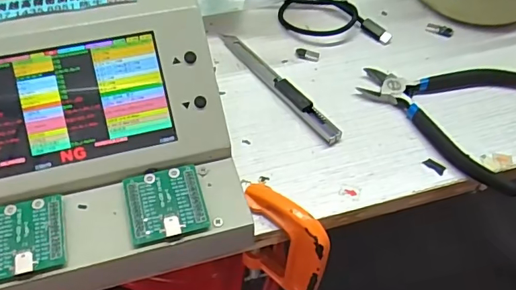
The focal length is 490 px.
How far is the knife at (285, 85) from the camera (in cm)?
34.9
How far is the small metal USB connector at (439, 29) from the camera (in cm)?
39.2
